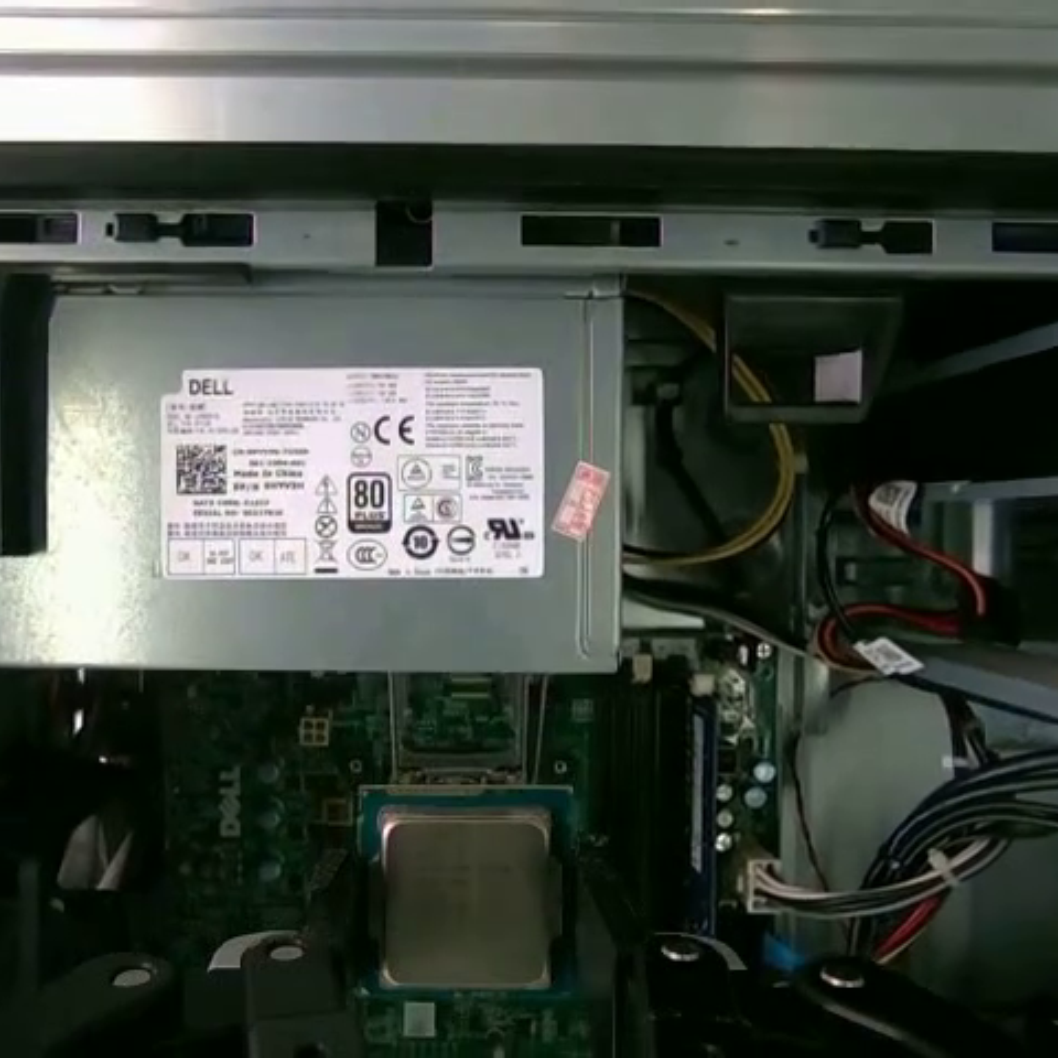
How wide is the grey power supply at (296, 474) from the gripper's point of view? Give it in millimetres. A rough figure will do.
78
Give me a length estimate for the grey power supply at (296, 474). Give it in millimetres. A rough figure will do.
116
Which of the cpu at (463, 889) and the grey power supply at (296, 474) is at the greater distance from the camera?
grey power supply
